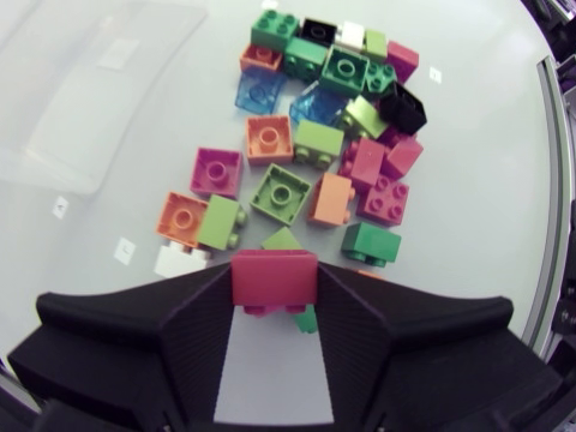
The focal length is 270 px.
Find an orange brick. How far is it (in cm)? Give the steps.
Location: (335, 192)
Endpoints: (327, 224), (338, 176)
Size in pixels = sqrt((338 - 327)^2 + (224 - 176)^2) = 49 px
True size: about 3.2 cm
Depth = focal length * true size / size in pixels = 270 * 3.2 / 49 = 17.6 cm
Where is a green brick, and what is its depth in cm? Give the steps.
Location: (281, 196)
Endpoints: (261, 184), (301, 205)
Size in pixels = sqrt((301 - 261)^2 + (205 - 184)^2) = 45 px
True size: about 3.2 cm
Depth = focal length * true size / size in pixels = 270 * 3.2 / 45 = 19.2 cm
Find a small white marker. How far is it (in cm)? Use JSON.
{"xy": [124, 252], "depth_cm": 18.8}
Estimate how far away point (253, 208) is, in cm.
18.5
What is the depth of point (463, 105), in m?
0.230
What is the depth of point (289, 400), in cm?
17.0
